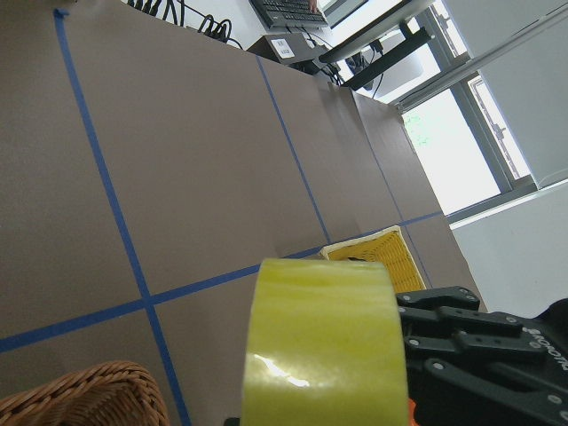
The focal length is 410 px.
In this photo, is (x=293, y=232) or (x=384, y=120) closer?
(x=293, y=232)

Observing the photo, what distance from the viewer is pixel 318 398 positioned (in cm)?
12.1

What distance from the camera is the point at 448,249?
128.8cm

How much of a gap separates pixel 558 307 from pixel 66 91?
0.479m

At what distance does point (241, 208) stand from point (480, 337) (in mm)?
447

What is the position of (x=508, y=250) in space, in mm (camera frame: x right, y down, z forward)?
(1271, 204, 2335)

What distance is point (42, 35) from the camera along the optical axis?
44.6 cm

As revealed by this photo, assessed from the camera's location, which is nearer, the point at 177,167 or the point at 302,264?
the point at 302,264

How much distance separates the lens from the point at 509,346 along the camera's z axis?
0.561 feet

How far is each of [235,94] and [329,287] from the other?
604mm

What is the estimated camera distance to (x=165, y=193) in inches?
19.50

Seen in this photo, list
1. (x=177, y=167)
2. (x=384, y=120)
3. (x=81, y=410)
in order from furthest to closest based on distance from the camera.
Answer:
(x=384, y=120)
(x=177, y=167)
(x=81, y=410)

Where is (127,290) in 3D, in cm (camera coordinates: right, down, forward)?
(-15.5, 7.5, 40.8)

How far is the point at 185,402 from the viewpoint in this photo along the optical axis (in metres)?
0.409

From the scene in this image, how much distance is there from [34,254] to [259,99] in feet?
1.634

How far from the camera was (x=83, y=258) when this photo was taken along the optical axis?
1.272 ft

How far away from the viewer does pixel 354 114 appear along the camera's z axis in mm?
1115

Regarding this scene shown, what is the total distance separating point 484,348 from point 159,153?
1.440ft

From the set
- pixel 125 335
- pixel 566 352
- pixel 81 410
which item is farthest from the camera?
pixel 125 335

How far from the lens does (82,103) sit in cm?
45.4

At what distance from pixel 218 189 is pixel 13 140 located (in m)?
0.252

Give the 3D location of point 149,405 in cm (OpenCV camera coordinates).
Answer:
(-10.2, 14.4, 31.1)

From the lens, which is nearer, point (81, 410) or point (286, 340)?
point (286, 340)
